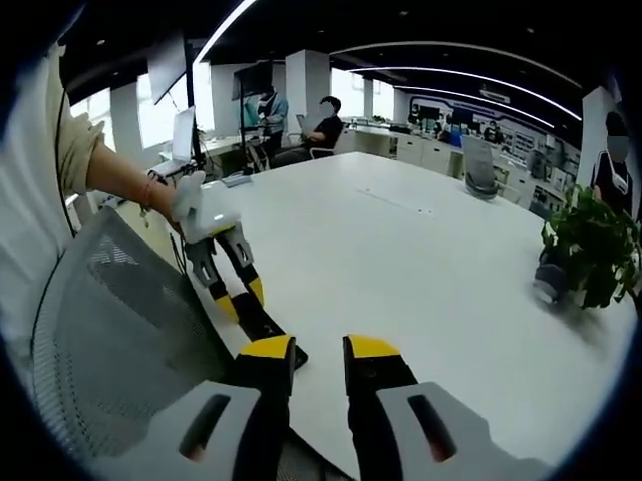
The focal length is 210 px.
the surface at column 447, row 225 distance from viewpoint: 20.2 inches
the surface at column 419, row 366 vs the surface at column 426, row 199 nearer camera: The surface at column 419, row 366
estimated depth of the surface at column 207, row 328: 11.2 inches
